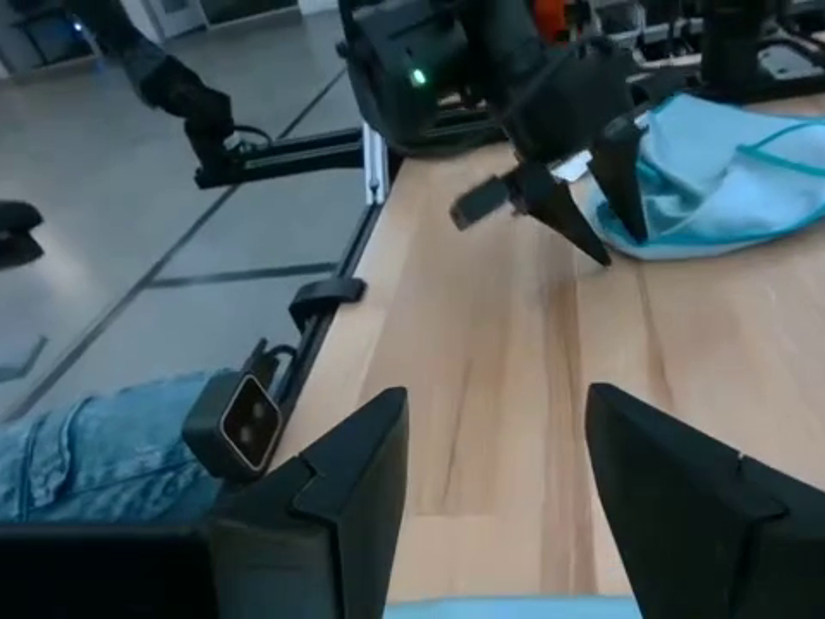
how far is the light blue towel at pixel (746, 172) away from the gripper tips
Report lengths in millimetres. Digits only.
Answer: 408
